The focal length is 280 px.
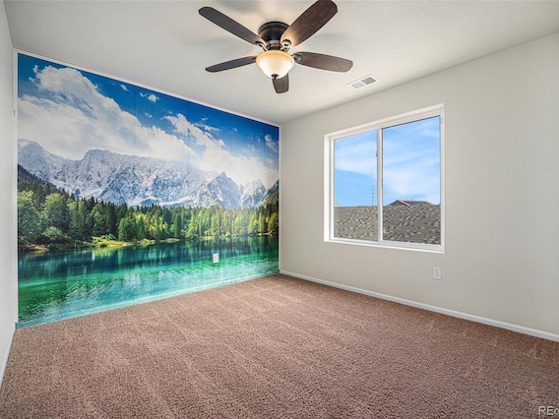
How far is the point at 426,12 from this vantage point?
208 cm

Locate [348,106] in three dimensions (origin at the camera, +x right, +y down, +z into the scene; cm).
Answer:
(96, -141, 385)

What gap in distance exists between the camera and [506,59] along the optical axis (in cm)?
251

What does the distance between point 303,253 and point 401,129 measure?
7.52ft

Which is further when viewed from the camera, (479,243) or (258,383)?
(479,243)

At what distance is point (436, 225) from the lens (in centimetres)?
312

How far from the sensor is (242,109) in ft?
13.8

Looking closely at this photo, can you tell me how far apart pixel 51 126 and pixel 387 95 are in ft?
12.1

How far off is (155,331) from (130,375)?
2.29 ft

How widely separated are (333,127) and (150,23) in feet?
8.41

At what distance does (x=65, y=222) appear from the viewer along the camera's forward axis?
2.98 meters

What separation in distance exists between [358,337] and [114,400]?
180 centimetres

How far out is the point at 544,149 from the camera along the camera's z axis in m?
2.32

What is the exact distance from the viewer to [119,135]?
3312mm

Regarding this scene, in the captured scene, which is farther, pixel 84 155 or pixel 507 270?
pixel 84 155

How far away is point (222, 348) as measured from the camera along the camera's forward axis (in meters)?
2.26

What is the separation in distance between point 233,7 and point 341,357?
2.70m

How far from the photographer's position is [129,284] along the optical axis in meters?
3.42

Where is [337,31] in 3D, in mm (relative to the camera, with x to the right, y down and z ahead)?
(482, -1475, 2328)

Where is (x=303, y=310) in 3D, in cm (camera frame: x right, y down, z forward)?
(27, 111, 309)

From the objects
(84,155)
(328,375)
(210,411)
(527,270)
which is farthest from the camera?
(84,155)

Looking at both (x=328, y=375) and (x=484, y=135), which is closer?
(x=328, y=375)

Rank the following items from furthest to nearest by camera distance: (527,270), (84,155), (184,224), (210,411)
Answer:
(184,224) > (84,155) > (527,270) > (210,411)
